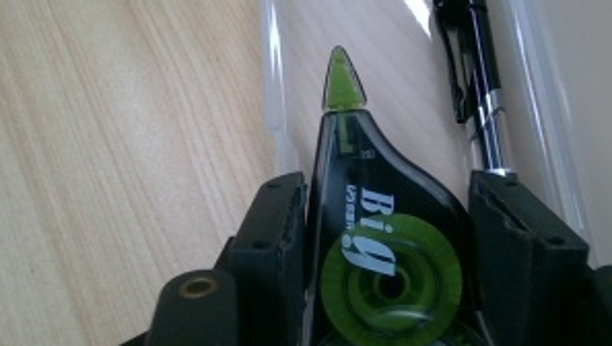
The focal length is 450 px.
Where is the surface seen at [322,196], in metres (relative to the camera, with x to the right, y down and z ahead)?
(0.004, 0.005, 0.092)

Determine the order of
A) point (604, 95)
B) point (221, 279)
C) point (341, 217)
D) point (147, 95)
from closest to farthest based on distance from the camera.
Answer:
point (221, 279), point (341, 217), point (604, 95), point (147, 95)

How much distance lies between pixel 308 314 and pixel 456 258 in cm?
3.1

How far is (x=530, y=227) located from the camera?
0.234ft

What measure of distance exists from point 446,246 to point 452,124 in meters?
0.06

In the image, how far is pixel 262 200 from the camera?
0.09 m

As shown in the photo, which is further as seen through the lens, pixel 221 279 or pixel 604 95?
pixel 604 95

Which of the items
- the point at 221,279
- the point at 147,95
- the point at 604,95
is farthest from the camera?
the point at 147,95

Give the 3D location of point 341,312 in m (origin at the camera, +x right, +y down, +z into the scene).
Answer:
(0.007, 0.027, 0.086)

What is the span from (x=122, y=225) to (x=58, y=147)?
0.117 ft

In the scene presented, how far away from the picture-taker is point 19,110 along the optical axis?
6.21 inches

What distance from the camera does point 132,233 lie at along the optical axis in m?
0.14

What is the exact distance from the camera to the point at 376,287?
3.39 inches

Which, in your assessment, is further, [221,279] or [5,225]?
[5,225]

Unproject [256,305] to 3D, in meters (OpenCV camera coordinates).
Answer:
(-0.008, 0.021, 0.072)

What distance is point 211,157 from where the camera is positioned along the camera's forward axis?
0.14m

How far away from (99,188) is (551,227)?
129 millimetres

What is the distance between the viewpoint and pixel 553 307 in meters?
0.07

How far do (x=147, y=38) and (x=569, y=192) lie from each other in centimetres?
14.4

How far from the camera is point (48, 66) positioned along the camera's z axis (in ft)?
0.53

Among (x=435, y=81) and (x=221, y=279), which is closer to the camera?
(x=221, y=279)

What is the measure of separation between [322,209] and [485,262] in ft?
0.11

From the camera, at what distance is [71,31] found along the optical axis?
16.3 centimetres
